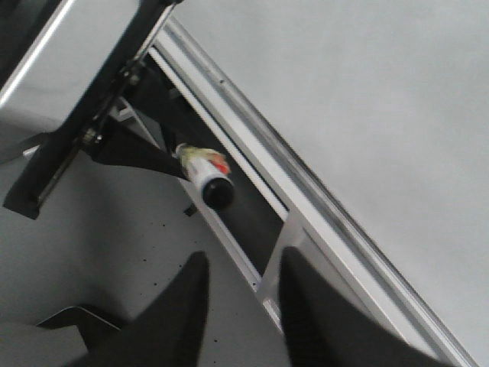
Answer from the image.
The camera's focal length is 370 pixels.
Relative to the jaws, the side-to-side position of the whiteboard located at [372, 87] is 6.5 cm to the right.
Relative to the jaws, the side-to-side position of the black cap is 1.4 cm to the left.
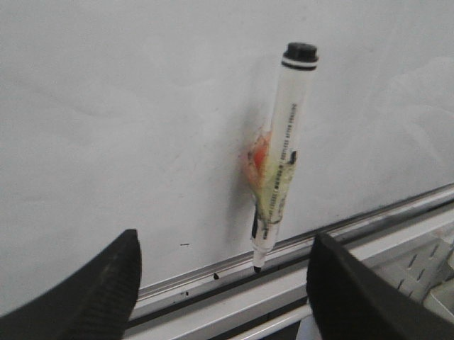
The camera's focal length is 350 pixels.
Relative to the jaws, the side-to-side position of the black cap located at [299, 51] is 3.1 cm to the right.
Relative to the jaws, the side-to-side position of the whiteboard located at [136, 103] is 3.7 cm to the left.
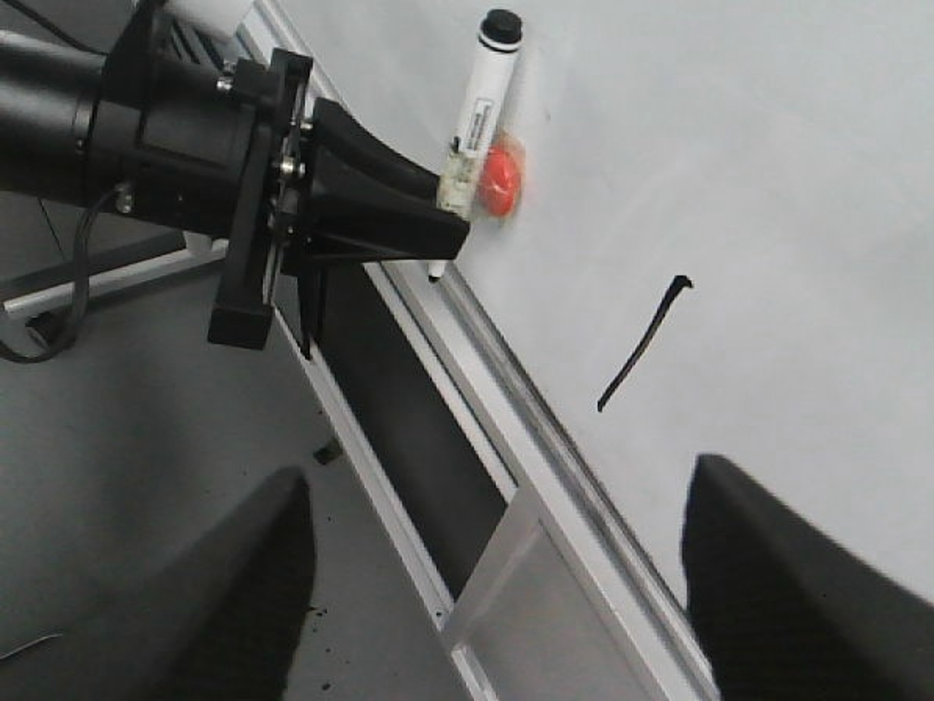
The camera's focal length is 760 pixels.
Relative to the jaws, the side-to-side position of the whiteboard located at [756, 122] is 6.6 cm to the right.
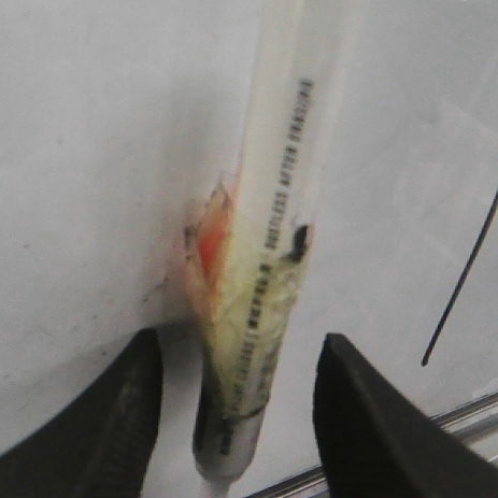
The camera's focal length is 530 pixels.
Relative to the jaws, the side-to-side position of the whiteboard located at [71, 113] is 2.9 cm to the left.
